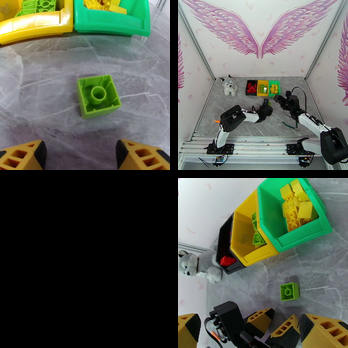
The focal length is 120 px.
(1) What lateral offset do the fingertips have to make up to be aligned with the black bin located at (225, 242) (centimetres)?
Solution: 9.3 left
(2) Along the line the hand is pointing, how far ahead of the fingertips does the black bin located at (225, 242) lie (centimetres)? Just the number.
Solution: 37.3
